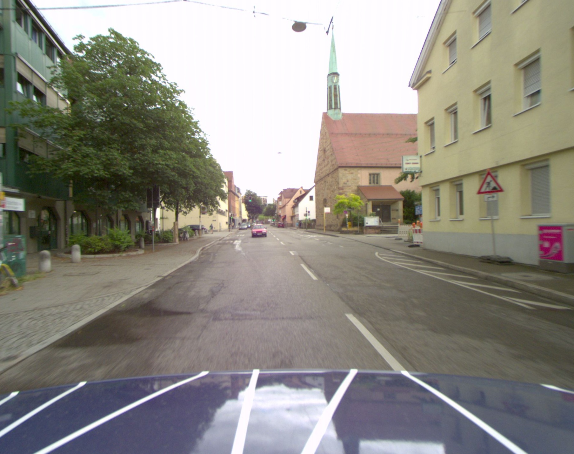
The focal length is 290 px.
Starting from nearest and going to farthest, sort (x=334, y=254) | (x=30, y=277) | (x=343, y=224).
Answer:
1. (x=30, y=277)
2. (x=334, y=254)
3. (x=343, y=224)

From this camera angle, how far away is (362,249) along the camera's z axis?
17.2 metres

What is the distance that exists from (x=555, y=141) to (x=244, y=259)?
11018mm

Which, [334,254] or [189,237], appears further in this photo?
[189,237]

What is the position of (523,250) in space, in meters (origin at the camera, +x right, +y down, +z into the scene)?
(6.94, 0.71, 9.45)

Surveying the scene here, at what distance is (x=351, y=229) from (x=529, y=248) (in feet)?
81.1

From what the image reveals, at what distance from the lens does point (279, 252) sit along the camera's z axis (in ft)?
52.1

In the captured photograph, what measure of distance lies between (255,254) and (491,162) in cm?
1025

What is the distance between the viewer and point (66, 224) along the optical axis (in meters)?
17.6

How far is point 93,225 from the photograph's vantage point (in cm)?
2082

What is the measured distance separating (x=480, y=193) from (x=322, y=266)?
18.1 ft

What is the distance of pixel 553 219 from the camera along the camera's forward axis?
845 cm

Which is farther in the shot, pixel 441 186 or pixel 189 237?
pixel 189 237

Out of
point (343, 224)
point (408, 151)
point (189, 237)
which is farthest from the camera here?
point (408, 151)

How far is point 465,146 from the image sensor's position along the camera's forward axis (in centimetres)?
1152

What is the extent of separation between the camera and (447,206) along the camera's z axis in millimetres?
12941

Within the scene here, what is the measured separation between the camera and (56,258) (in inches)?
487

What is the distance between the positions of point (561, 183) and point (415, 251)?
7434 mm

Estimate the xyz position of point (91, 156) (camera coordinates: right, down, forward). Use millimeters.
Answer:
(-8869, -3176, 12174)

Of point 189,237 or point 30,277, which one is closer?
point 30,277

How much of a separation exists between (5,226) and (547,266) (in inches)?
816

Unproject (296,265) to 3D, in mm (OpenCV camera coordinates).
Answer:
(303, 1489, 11386)

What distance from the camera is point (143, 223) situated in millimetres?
31622
